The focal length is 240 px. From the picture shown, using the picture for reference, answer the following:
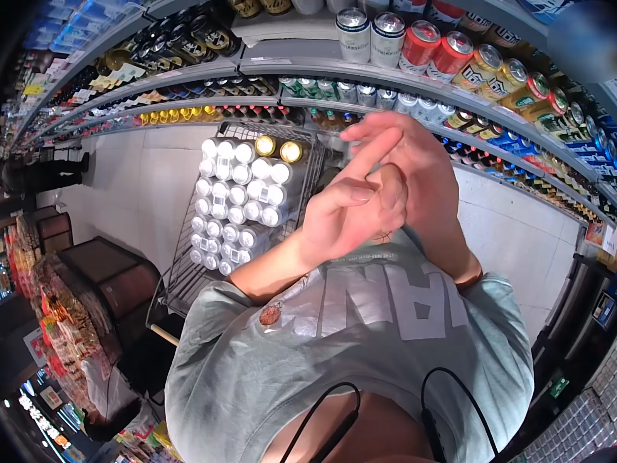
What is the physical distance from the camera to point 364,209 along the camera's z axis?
25.0 centimetres

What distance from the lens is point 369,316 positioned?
0.227 metres

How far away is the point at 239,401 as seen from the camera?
16.9 centimetres

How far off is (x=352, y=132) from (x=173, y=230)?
2108mm

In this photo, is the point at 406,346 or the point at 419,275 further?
the point at 419,275

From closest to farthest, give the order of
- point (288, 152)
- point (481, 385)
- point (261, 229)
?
point (481, 385)
point (288, 152)
point (261, 229)

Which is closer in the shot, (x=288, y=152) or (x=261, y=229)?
(x=288, y=152)

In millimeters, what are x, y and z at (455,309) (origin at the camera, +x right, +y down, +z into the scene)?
(168, 89, 222)

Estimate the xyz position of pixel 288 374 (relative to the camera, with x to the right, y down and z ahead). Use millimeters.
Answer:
(-19, 127, 182)

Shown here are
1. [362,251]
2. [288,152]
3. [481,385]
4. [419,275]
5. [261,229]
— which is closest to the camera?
[481,385]

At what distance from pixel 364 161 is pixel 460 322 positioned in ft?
0.662

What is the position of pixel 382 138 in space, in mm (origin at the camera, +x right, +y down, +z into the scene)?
(60, -78, 179)

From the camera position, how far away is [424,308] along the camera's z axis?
0.226 meters

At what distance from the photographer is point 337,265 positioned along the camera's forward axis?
0.332 metres

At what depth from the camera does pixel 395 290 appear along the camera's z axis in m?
0.255

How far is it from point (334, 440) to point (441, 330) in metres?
0.153

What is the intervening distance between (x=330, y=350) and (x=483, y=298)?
253mm

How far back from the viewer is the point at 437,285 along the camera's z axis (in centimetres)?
25.3

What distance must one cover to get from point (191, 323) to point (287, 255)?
17.7 centimetres

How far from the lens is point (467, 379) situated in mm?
157

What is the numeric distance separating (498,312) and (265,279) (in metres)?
0.346

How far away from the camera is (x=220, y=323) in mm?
278
